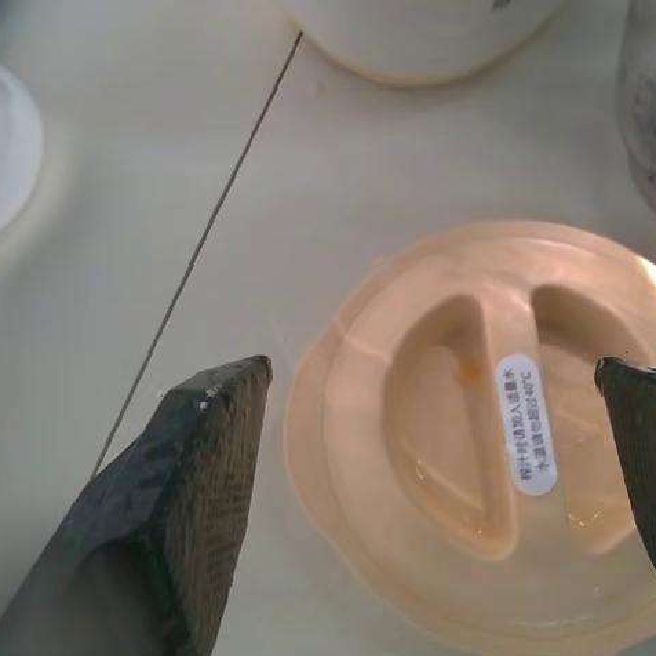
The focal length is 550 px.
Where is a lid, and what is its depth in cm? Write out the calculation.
Position in the image: (521, 427)
Opposite edges: (423, 626), (606, 240)
Apparent size = sqrt((606 - 423)^2 + (626 - 240)^2) = 427 px
Real size: about 12.8 cm
Depth = focal length * real size / apparent size = 550 * 12.8 / 427 = 16.5 cm
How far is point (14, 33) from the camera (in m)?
0.259
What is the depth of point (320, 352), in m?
0.177
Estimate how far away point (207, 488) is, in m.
0.068
